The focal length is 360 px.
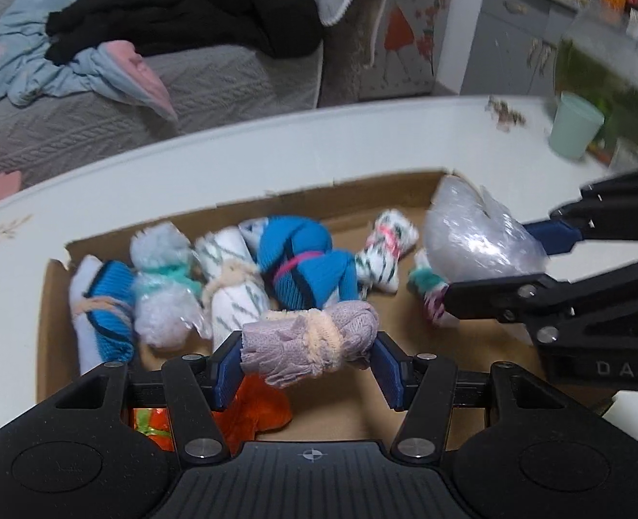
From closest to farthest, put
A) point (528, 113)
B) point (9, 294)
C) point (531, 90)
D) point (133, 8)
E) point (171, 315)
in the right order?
point (171, 315), point (9, 294), point (528, 113), point (133, 8), point (531, 90)

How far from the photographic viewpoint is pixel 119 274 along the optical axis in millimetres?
198

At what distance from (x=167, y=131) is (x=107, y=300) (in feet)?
2.881

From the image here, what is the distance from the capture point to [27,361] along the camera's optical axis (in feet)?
0.639

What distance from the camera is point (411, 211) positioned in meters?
0.304

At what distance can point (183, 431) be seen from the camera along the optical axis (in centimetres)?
6.3

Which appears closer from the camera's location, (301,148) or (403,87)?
(301,148)

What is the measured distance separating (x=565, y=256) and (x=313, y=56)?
91.2 centimetres

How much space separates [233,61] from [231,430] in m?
0.954

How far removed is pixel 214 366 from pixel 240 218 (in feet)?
0.512

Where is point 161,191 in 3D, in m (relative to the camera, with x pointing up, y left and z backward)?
(0.064, 0.148, -0.315)

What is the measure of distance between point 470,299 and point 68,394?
0.477ft

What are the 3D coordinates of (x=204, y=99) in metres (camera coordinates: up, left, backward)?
(0.444, 0.318, -0.901)

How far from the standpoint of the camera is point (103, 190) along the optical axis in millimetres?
313

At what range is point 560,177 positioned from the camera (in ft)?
1.287

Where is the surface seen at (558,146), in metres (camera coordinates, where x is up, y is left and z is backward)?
(0.163, -0.349, -0.426)

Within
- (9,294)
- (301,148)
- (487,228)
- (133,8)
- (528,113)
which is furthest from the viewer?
(133,8)

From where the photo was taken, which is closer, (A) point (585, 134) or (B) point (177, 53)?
(A) point (585, 134)

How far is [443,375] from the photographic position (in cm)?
8.8

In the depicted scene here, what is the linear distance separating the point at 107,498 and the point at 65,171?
42.08 inches

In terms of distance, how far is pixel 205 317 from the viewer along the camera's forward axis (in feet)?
0.653

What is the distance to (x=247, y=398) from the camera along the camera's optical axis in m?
0.168

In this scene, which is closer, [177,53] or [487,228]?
[487,228]
